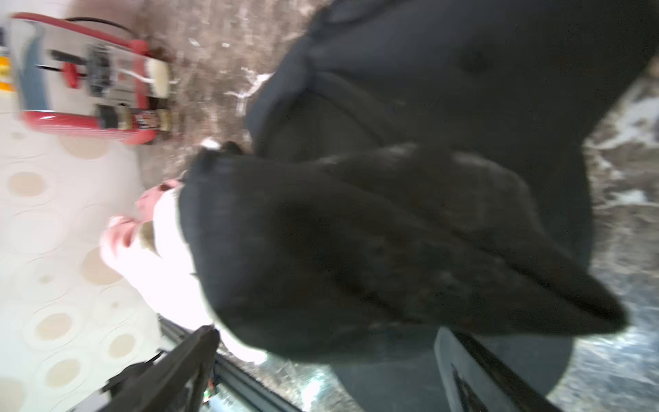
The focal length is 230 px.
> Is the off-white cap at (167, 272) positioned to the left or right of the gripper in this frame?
Left
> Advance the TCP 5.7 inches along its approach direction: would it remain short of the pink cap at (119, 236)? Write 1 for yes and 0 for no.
1
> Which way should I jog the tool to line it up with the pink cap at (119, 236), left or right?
Left
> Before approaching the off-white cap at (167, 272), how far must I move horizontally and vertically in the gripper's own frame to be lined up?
6.6 inches left, 2.9 inches down
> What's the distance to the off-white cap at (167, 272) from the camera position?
Roughly 9.3 inches
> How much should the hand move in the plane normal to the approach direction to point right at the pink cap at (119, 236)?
12.3 inches left, 4.1 inches down
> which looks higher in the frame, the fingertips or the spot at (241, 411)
The fingertips
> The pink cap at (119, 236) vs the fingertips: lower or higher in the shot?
Higher
